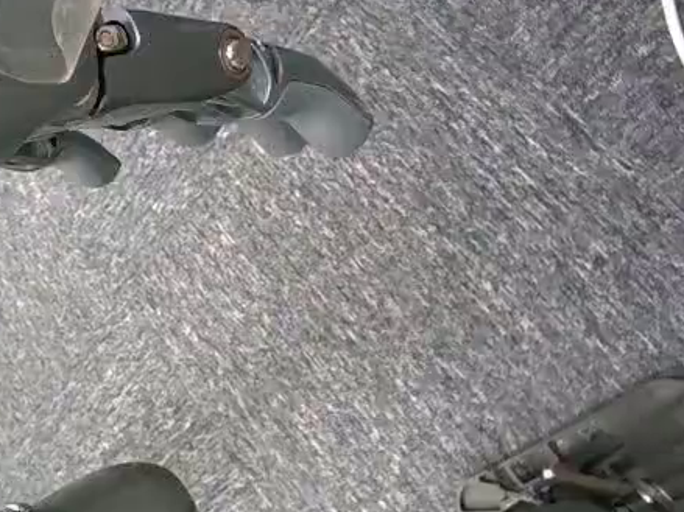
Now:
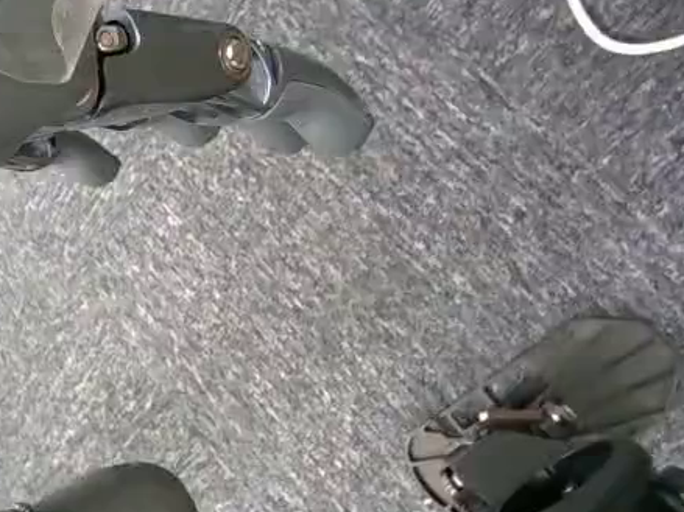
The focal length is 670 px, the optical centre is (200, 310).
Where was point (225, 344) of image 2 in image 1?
[271, 371]
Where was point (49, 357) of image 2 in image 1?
[88, 367]
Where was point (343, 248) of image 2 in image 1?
[404, 282]
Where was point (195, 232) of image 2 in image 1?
[248, 253]
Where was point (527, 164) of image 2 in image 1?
[612, 208]
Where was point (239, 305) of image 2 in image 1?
[288, 332]
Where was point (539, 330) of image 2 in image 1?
[613, 386]
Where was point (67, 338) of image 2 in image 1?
[108, 349]
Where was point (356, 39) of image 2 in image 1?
[433, 66]
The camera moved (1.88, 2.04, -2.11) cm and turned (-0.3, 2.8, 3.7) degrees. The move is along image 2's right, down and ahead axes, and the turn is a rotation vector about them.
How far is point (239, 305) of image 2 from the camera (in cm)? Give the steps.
In image 1: (288, 332)
Lens distortion: small
Without the rotation = (288, 332) rotated by (0.3, -2.8, -3.7) degrees = (256, 324)
Shift in y = 324 - 305 = 19 px
Pixels from centre = 324 - 310 = 14 px
Depth = (focal length * move down - pixels from centre * move ahead) / shift = (670 * 2.04 - 14 * (-2.11)) / 19 = (1366.8 - (-29.54)) / 19 = 1396.34 / 19 = 73.5 cm
